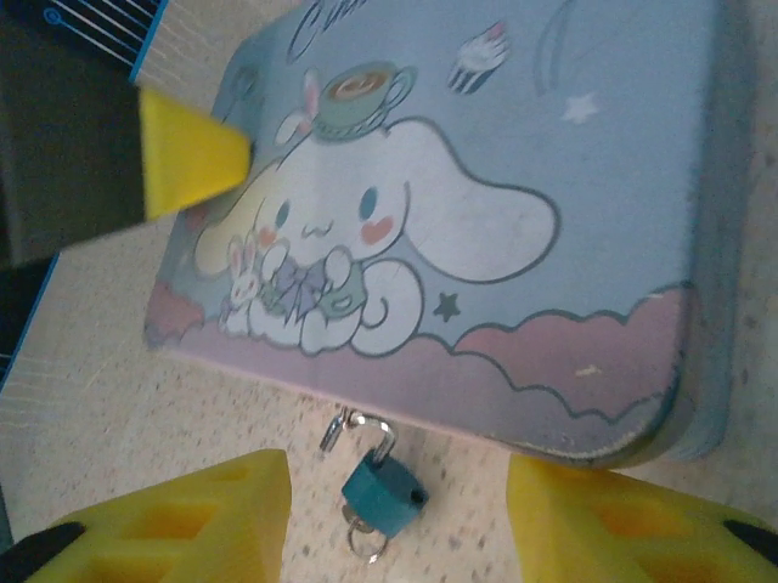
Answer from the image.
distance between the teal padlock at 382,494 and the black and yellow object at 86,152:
13 centimetres.
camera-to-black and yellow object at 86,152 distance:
12 centimetres.
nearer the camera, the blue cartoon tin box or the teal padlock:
The blue cartoon tin box.
